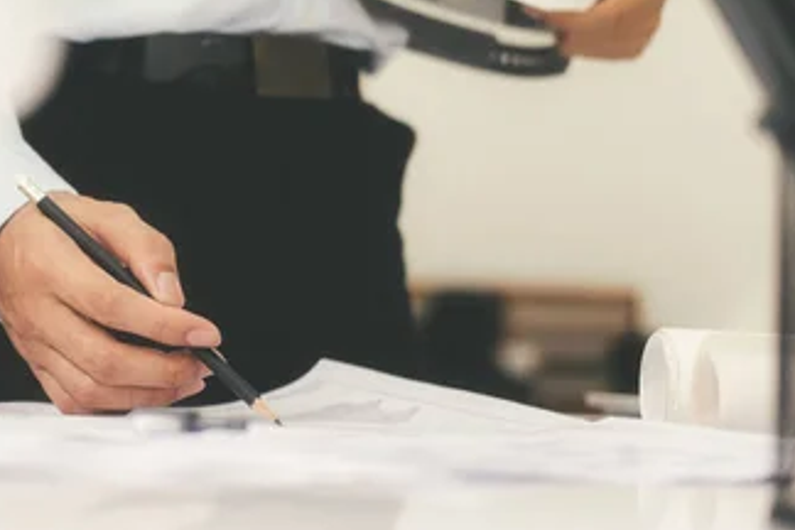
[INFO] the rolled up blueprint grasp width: 5 cm
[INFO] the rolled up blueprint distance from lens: 131 cm
